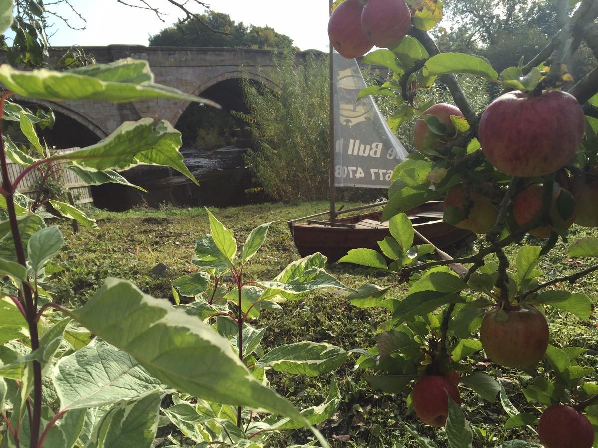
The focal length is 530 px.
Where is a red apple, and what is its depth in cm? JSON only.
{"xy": [531, 132], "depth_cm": 40.6}
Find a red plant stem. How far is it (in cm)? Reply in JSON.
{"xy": [239, 331], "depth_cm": 50.6}
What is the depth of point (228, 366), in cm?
33.7
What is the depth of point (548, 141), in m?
0.406
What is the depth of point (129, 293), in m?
0.345
